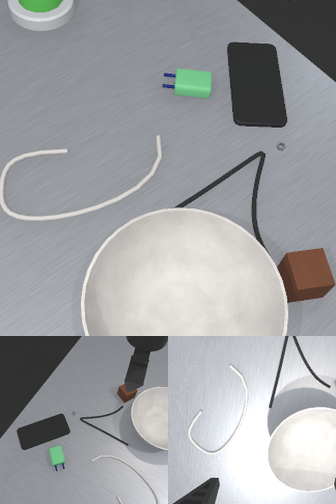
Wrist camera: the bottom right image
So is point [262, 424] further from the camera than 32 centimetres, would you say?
Yes.
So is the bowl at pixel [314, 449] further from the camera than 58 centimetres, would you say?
No.
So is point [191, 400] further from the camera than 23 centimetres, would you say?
Yes.
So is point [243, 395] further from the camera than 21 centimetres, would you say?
Yes.
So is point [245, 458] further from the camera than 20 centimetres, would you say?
Yes.
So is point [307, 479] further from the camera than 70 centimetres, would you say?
No.
